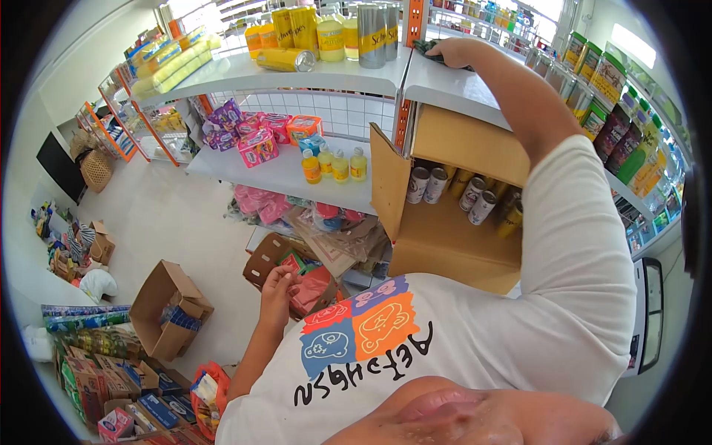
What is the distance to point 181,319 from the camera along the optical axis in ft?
3.228

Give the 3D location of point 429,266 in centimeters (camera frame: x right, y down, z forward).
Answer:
(23.3, 13.8, 65.1)

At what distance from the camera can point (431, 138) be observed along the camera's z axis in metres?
0.343

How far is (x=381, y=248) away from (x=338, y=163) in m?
0.457

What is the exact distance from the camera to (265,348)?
36.3 cm

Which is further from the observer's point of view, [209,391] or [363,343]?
[209,391]

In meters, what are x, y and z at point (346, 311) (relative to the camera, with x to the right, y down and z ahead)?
(-0.008, 0.124, 0.297)

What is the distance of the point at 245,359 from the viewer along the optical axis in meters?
0.351

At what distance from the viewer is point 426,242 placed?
646 millimetres

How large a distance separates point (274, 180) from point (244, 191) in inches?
10.89

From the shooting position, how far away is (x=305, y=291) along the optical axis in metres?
1.026

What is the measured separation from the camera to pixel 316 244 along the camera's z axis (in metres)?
0.930

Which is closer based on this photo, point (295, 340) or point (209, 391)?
point (295, 340)

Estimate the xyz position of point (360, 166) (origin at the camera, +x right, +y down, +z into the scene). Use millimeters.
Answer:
(23, -162, 662)

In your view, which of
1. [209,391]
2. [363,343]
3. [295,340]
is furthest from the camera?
[209,391]

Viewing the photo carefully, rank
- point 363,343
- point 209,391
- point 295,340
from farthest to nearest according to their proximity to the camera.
point 209,391, point 295,340, point 363,343

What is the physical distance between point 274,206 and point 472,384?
1.067m

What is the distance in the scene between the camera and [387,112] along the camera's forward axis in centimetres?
68.0

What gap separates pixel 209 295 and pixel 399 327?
177.8 cm

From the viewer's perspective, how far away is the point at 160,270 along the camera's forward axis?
1.138 meters

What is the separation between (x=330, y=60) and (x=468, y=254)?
26.52 inches

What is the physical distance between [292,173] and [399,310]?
66.6 centimetres
